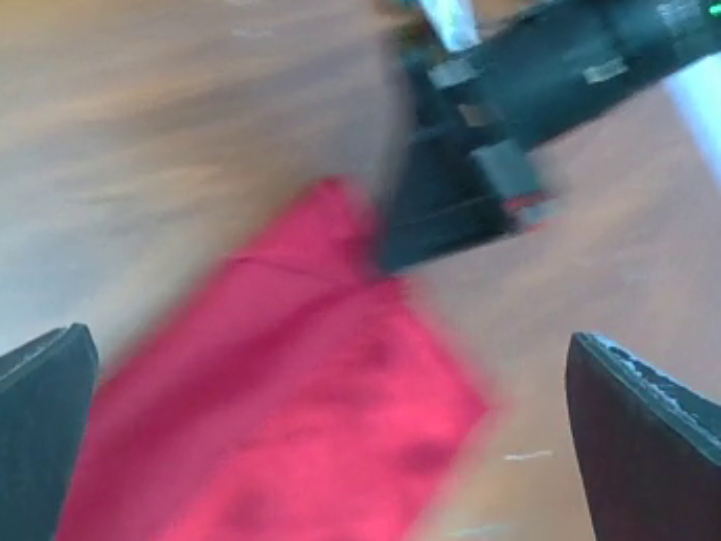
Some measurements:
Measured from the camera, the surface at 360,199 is 43.9 cm away.
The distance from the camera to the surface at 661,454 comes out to 10.2 cm.
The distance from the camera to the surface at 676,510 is 9.8 cm.
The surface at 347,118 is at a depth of 45.4 cm.
